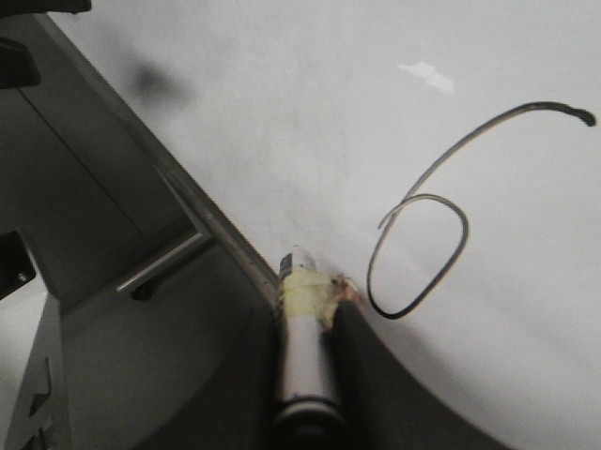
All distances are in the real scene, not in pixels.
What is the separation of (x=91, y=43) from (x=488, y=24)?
0.47m

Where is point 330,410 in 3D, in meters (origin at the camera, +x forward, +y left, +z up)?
(0.084, -0.005, -0.036)

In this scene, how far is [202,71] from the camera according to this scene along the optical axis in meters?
0.36

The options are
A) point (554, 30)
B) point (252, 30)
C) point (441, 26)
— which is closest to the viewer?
point (554, 30)

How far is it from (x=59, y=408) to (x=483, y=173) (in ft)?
1.88

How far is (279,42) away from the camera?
288 mm

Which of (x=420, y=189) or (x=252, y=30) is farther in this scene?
(x=252, y=30)

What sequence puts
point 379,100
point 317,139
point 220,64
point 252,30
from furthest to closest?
point 220,64 → point 252,30 → point 317,139 → point 379,100

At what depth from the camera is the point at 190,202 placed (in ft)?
1.21

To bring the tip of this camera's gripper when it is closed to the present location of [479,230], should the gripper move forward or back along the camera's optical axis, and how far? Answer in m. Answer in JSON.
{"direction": "forward", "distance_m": 0.082}

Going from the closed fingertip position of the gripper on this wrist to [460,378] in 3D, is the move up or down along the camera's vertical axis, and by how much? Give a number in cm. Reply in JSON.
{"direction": "down", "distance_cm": 4.2}

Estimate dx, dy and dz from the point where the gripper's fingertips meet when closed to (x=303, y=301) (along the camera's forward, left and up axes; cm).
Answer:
(0.8, 0.1, 0.8)

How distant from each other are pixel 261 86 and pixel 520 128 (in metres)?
0.17

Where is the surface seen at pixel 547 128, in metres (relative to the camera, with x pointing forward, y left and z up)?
(0.178, -0.093, 0.033)

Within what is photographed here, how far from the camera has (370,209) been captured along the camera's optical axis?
9.55 inches

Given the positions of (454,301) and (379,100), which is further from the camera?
(379,100)

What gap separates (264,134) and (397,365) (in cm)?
23.9

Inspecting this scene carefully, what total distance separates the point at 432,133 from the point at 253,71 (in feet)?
0.48

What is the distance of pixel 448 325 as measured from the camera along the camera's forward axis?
0.21 meters

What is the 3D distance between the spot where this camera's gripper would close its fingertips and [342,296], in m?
0.14

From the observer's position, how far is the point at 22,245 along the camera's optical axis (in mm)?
477

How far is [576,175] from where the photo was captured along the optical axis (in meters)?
0.17

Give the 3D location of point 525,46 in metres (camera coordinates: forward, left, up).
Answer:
(0.182, -0.087, 0.066)

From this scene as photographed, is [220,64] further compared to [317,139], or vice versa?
[220,64]

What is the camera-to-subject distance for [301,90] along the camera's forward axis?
0.28m

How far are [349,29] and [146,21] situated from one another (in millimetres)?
257

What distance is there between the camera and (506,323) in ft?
0.63
